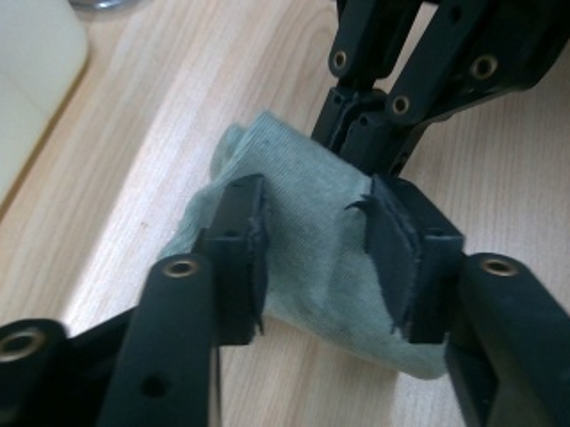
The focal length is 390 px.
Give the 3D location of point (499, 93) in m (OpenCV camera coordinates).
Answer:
(0.050, -0.028, 0.090)

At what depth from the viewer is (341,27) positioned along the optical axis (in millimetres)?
111

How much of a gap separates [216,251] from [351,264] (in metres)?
0.04

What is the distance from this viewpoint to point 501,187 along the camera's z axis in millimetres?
143

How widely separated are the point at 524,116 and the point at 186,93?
0.468 ft

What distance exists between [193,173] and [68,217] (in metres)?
0.05

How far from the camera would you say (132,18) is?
19.4cm

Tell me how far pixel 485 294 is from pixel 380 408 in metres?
0.07

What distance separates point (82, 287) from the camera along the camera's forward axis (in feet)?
0.47

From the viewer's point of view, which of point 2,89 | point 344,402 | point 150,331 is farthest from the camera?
point 2,89

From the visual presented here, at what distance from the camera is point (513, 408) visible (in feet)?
0.17

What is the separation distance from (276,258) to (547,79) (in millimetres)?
145

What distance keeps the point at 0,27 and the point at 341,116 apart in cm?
12.3

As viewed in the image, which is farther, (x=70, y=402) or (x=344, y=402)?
(x=344, y=402)

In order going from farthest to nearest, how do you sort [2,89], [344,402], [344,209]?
[2,89] → [344,402] → [344,209]

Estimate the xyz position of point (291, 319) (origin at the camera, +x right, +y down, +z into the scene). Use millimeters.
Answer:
(2, 29, 106)

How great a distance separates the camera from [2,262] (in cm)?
15.0

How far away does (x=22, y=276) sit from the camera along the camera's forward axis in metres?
0.15

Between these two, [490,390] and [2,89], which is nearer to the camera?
[490,390]

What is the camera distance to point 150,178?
158 mm

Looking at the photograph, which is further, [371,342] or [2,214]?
[2,214]

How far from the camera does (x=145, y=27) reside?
0.19 m

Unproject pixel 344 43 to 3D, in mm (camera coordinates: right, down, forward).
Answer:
(17, -49, 110)
